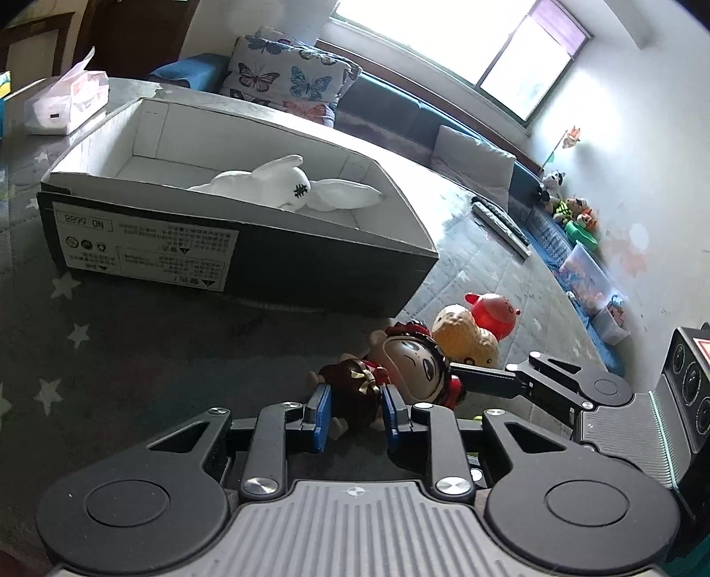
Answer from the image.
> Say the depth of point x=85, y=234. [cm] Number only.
13.9
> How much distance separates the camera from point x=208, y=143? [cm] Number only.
28.8
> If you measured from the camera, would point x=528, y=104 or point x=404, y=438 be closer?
point x=404, y=438
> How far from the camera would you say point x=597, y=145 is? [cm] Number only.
181.8
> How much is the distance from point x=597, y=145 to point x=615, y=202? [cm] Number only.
54.0
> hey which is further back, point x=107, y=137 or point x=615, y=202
point x=615, y=202
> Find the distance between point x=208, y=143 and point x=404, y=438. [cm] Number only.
33.4
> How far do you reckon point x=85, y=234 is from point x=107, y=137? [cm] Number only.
11.5
